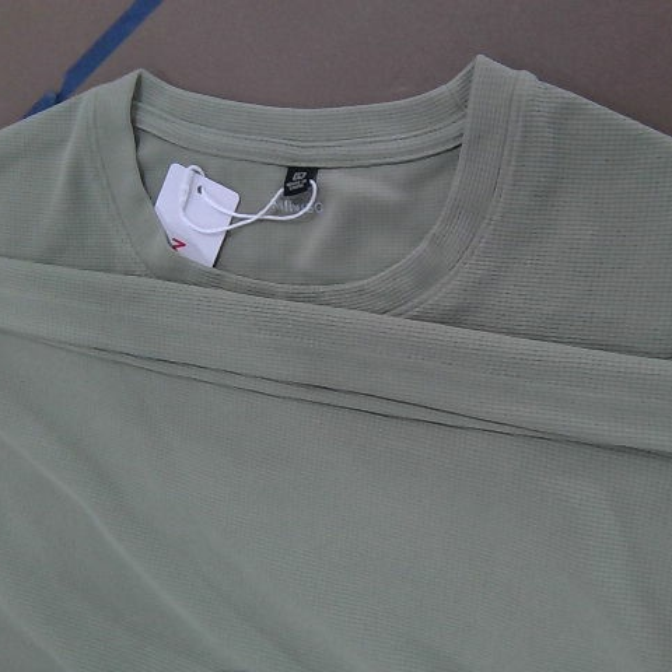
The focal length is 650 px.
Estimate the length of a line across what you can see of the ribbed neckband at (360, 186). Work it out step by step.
Real span ≈ 19.0 cm
Edge pixels: (111, 197), (506, 181)
Apparent span = √((506 − 111)² + (197 − 181)²) = 395 px
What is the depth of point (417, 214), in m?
0.29
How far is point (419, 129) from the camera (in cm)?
28.4
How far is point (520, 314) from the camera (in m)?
0.28
